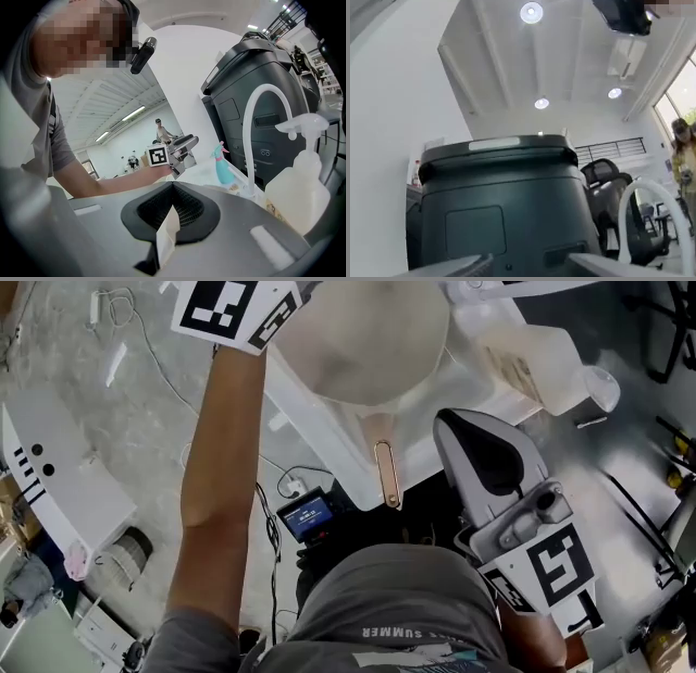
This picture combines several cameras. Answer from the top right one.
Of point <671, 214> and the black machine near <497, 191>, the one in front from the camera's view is point <671, 214>.
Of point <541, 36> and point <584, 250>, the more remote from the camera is point <541, 36>.
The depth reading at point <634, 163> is 585 cm.
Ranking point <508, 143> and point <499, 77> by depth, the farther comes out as point <499, 77>.
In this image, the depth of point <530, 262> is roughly 31 cm.
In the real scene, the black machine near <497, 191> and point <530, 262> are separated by 20 cm, point to point.
